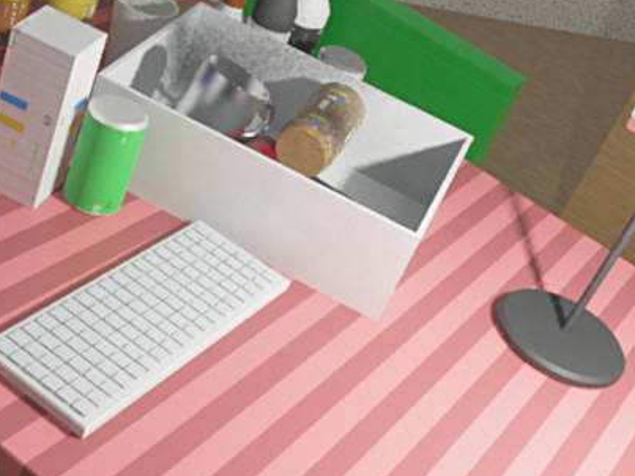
Relative to the camera, the spot at pixel <259, 235> sits at a depth of one hundred thirty-two centimetres.
Relative to the camera, the jar at <320, 130> sits at a depth of one hundred forty-one centimetres.
Relative to the camera, the keyboard at <131, 327> sits at a depth of one hundred fourteen centimetres.
Relative to the camera, the can at <104, 155> sits at a depth of one hundred twenty-four centimetres.
Relative to the camera, the spot at pixel <366, 246> sits at a depth of one hundred twenty-nine centimetres.
Relative to the camera, the mug at <224, 100> sits at a depth of one hundred thirty-three centimetres.
The distance between the lens and the spot at pixel <107, 304> is one hundred fifteen centimetres.
